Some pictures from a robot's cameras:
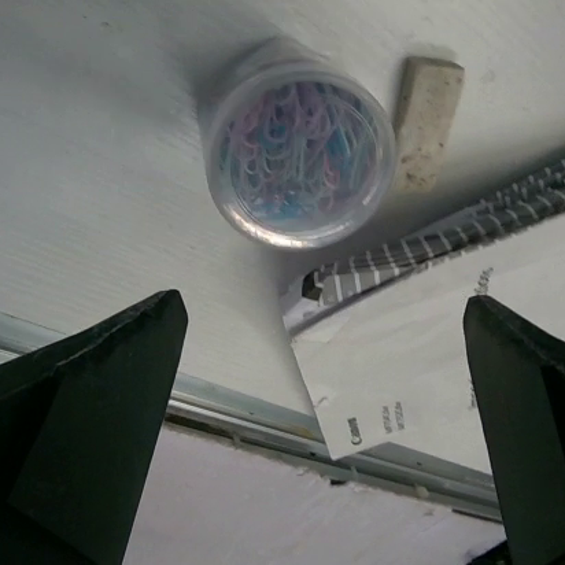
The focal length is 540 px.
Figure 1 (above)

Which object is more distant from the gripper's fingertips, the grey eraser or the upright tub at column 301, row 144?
grey eraser
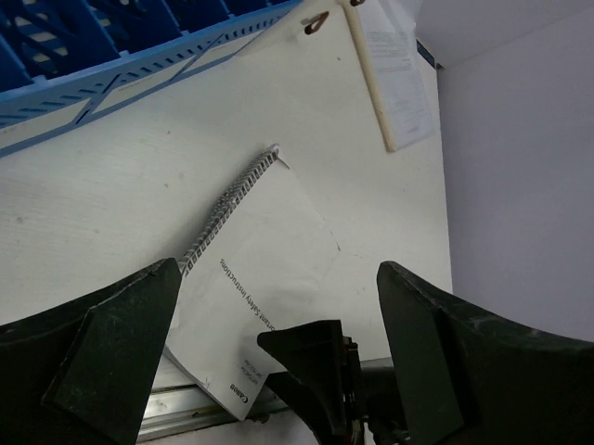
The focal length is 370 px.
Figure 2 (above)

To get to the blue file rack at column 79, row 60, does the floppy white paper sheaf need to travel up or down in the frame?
up
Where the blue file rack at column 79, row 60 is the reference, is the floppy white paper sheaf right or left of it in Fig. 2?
right
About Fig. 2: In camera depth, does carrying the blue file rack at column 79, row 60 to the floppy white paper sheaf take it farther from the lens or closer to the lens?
farther
